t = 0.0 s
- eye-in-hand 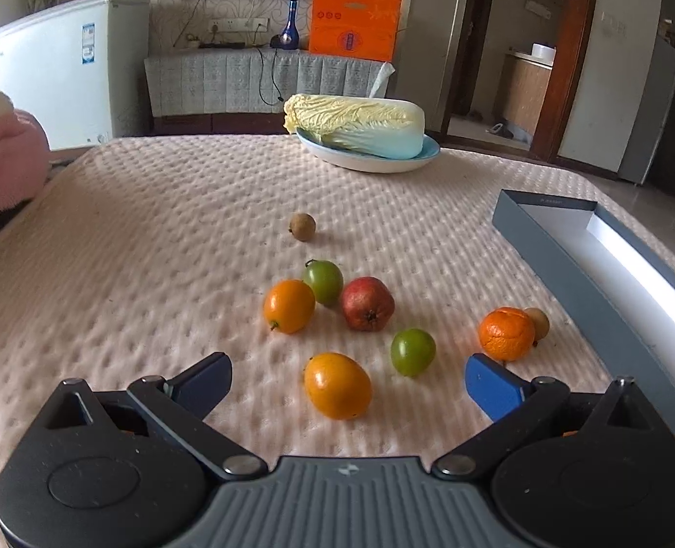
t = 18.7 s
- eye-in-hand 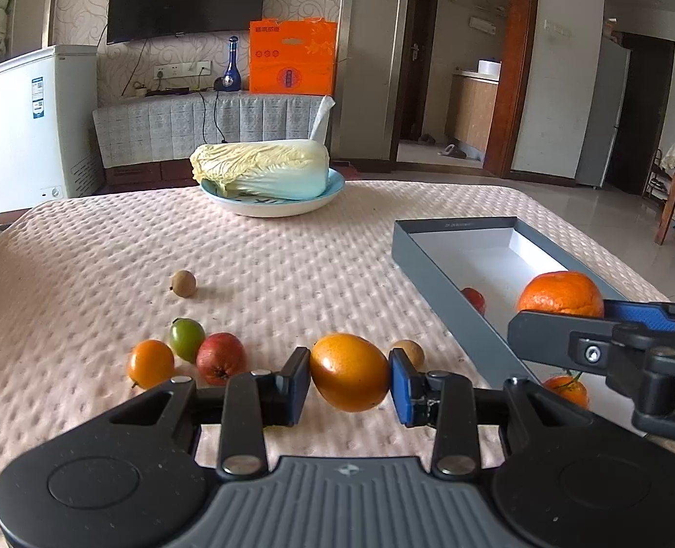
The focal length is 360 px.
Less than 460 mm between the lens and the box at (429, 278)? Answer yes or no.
yes
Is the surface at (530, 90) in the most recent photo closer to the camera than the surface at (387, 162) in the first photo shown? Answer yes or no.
no
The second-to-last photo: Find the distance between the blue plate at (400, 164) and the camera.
422 mm
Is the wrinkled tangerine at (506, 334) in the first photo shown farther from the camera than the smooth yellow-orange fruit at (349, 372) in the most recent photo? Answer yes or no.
yes
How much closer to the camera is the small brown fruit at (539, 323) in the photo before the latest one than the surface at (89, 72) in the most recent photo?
1164 mm
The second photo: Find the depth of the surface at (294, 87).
1576 mm
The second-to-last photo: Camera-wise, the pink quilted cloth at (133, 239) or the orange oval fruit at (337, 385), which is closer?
the orange oval fruit
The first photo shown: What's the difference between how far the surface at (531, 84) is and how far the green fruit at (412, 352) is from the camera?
2365 mm
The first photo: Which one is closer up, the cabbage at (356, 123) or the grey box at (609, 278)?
the grey box
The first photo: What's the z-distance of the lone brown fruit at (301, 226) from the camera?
303 mm
